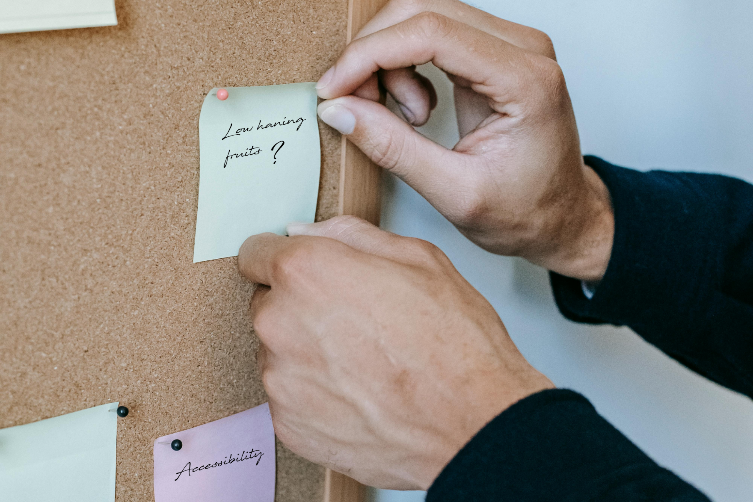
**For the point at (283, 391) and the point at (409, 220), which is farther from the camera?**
the point at (409, 220)

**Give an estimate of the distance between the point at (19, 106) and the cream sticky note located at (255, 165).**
8.6 cm

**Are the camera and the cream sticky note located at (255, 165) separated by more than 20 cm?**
yes

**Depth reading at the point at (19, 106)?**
19.5 cm

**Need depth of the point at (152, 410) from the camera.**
23.9 cm

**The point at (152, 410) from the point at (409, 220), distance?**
16.9 cm

